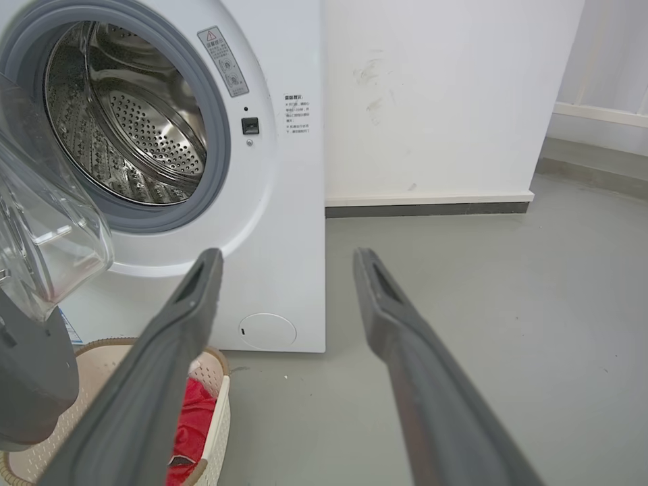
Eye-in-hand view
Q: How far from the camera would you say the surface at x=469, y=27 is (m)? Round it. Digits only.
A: 0.90
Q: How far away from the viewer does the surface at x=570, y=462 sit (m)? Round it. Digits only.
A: 0.56
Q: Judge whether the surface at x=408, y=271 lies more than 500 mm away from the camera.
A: yes
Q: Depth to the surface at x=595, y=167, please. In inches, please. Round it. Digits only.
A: 55
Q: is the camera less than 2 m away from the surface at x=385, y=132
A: yes
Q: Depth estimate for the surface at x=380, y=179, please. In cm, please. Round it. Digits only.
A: 112
